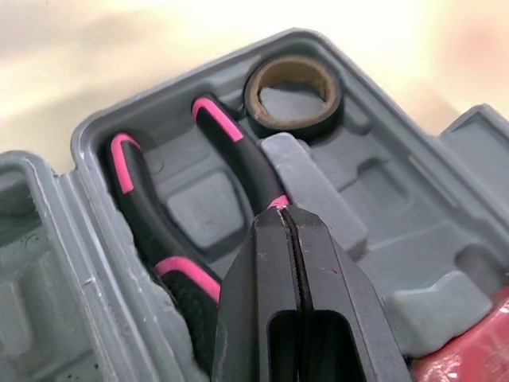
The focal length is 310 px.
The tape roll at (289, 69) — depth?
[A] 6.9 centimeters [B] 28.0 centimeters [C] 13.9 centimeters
[C] 13.9 centimeters

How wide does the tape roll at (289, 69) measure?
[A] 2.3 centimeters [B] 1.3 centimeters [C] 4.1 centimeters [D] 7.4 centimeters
[C] 4.1 centimeters

